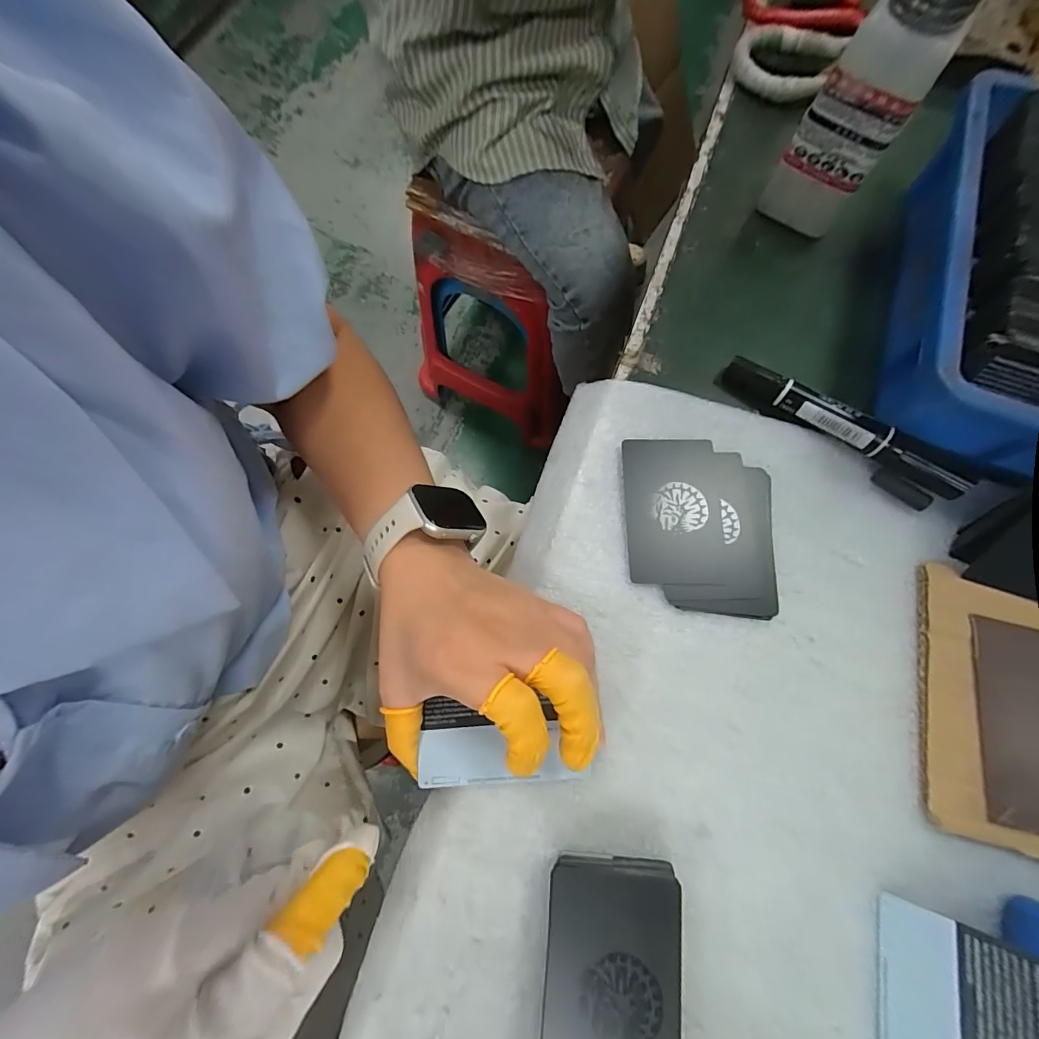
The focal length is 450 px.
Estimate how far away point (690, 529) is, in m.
0.252
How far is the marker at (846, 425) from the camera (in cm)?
26.0
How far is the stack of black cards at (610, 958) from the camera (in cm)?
18.8
